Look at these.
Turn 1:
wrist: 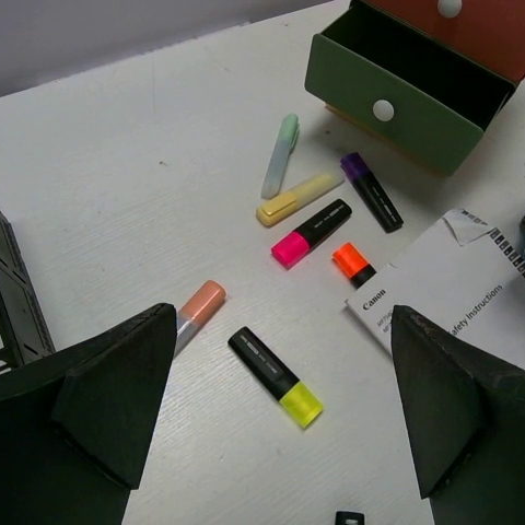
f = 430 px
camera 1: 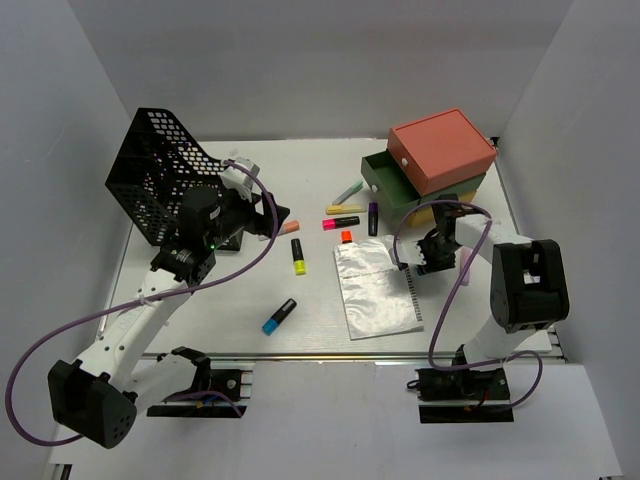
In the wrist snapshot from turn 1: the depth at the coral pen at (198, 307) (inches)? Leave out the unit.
15.8

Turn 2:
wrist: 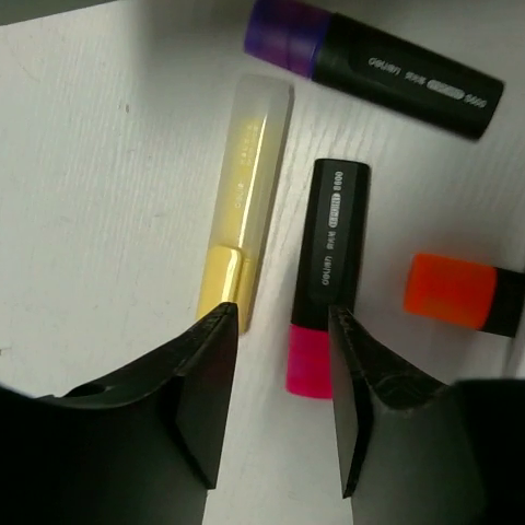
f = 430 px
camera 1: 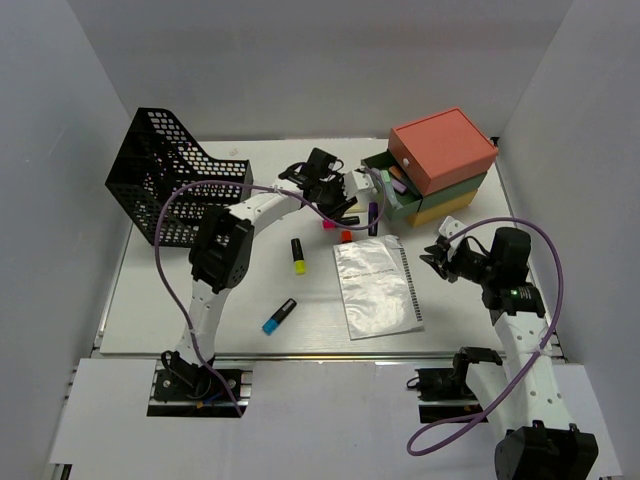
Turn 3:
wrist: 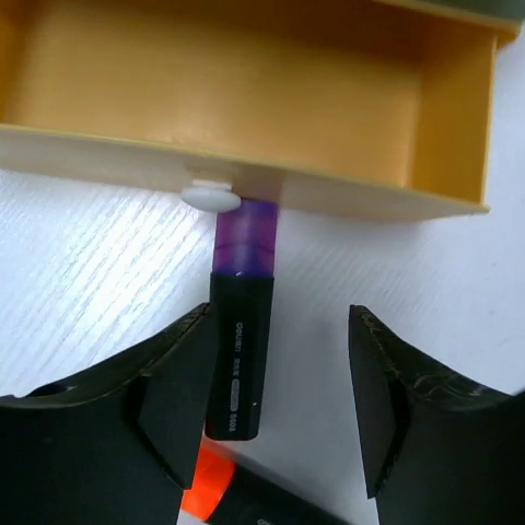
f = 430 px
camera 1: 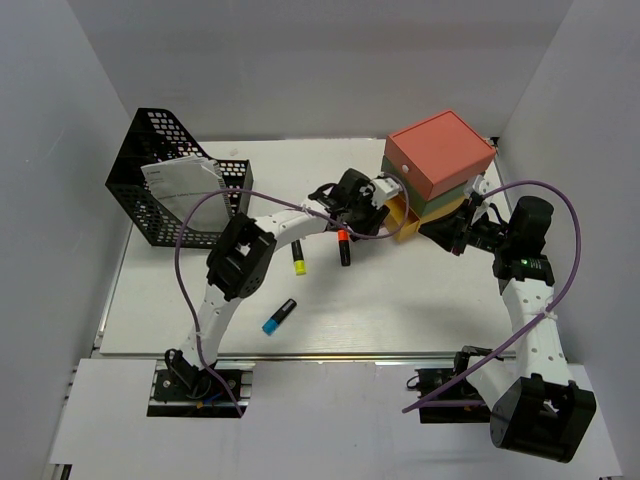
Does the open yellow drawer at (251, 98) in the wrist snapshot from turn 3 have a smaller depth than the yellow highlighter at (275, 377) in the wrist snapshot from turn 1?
yep

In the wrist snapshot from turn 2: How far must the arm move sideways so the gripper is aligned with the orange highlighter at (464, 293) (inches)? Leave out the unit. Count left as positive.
-2.9

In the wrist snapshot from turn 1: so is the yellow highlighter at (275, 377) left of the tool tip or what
yep

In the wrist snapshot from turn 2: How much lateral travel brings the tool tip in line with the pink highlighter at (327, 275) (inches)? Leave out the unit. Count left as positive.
-0.7

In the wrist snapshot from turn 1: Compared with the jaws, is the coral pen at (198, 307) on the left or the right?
left

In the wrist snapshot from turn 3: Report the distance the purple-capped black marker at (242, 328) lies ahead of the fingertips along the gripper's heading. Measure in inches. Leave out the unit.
0.5

